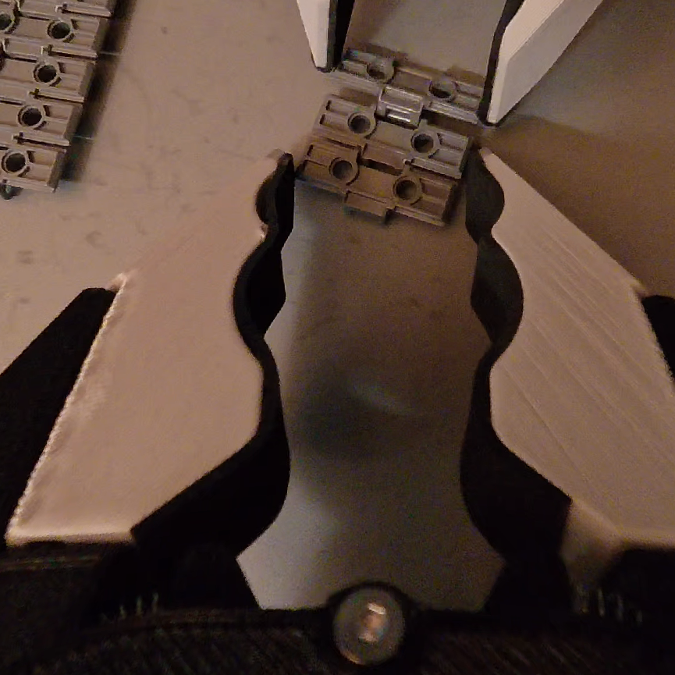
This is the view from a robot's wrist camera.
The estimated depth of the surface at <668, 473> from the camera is 7.0 cm.
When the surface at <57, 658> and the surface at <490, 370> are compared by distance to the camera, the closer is the surface at <57, 658>.
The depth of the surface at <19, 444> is 7.7 cm.
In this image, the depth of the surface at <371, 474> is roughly 14.8 cm.
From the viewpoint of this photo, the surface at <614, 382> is 8.0 cm away.
